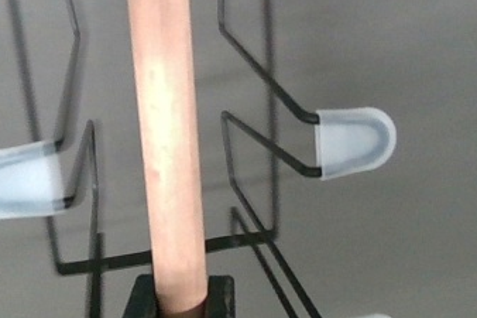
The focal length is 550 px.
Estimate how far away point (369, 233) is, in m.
0.502
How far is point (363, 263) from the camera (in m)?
0.512
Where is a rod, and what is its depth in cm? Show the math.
Position in the image: (155, 48)
Endpoints: (139, 119), (197, 114)
Apparent span = sqrt((197 - 139)^2 + (119 - 114)^2) = 58 px
Physical span: about 1.4 cm
Depth = focal length * physical span / apparent span = 550 * 1.4 / 58 = 13.3 cm
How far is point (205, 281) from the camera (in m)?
0.149
